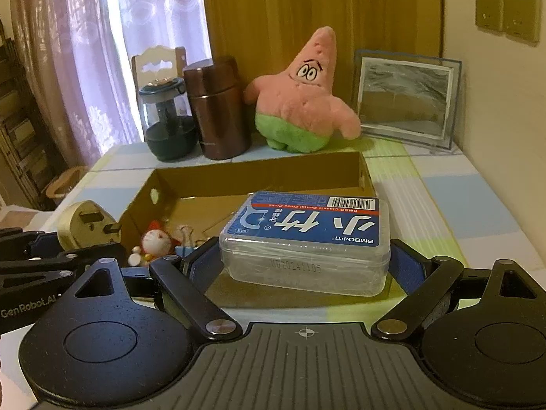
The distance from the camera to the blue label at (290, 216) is 13 cm.
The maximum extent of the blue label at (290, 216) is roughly 7 cm.
